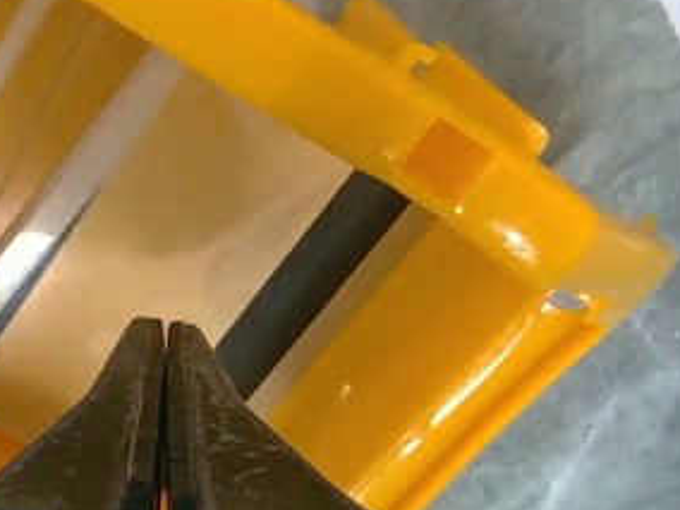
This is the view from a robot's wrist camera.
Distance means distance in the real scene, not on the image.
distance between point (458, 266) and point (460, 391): 2 centimeters
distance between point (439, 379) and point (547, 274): 4 centimeters
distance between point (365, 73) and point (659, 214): 10 centimeters
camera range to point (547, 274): 12 centimeters
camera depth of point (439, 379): 15 centimeters
